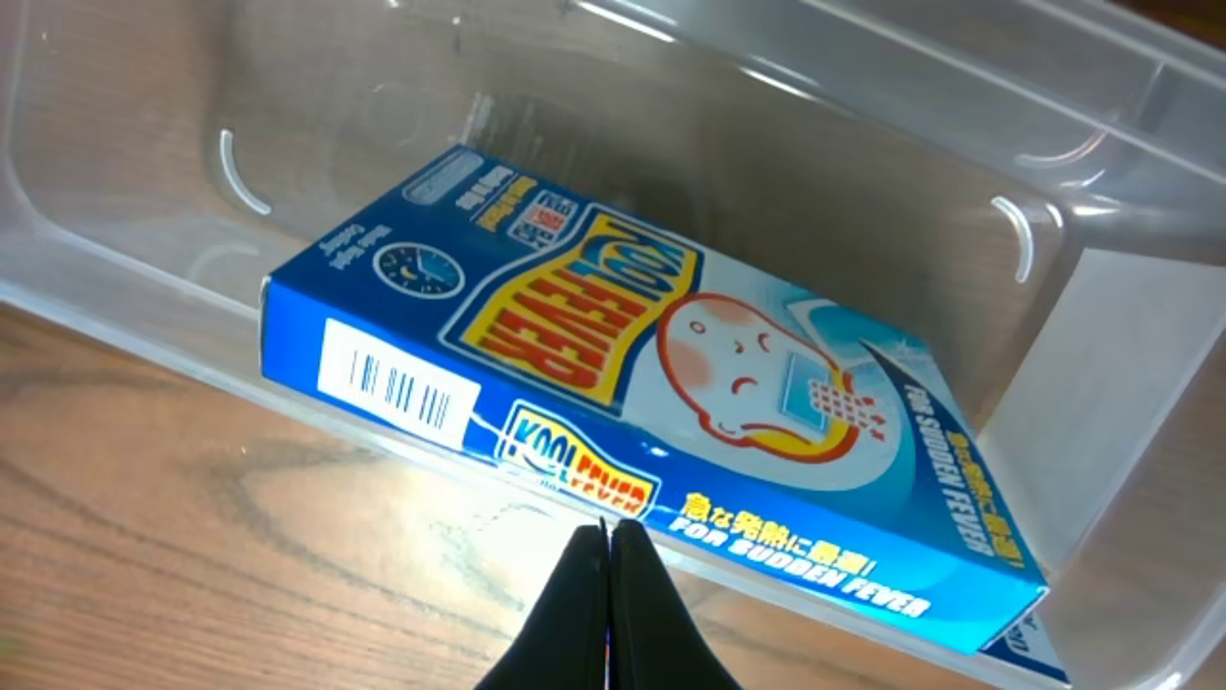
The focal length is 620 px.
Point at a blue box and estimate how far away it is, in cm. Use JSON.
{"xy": [495, 317], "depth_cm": 13.9}
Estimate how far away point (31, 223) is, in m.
0.229
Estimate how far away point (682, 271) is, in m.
0.185
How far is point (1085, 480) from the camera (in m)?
0.172
